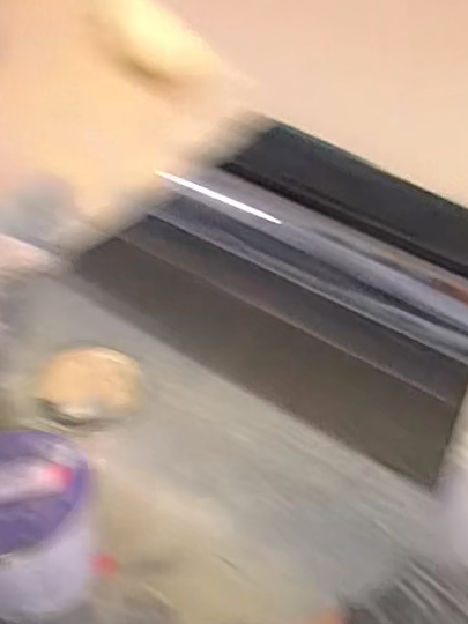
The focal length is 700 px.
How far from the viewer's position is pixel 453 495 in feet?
0.823

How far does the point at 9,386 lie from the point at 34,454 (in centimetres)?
25.5

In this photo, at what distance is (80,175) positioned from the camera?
0.240 m

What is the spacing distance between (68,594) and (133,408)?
29.1 centimetres

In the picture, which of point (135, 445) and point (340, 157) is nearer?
point (340, 157)

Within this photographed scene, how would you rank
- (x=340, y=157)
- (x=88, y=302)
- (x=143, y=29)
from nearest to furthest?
1. (x=143, y=29)
2. (x=340, y=157)
3. (x=88, y=302)

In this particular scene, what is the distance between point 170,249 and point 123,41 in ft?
1.303

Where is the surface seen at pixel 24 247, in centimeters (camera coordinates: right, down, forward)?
(-7.7, -2.4, 25.9)

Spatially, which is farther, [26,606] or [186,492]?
[186,492]

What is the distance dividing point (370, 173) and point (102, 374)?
24.54 inches

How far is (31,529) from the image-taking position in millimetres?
660

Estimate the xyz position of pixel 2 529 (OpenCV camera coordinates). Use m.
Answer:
(-0.223, 0.210, 0.661)

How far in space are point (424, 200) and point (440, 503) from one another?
20.0 cm

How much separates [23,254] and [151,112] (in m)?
0.077

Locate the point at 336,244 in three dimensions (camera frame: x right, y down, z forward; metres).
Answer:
(0.070, -0.046, 0.485)

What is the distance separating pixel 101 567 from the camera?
0.771 metres

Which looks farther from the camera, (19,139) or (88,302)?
(88,302)

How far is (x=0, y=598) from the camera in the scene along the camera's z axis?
27.20 inches

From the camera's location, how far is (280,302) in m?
0.585

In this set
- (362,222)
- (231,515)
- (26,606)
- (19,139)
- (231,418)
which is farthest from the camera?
(231,418)

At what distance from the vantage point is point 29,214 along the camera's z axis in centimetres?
25.2

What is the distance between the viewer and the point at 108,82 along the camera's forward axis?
223 mm

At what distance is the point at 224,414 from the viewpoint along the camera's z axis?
930mm
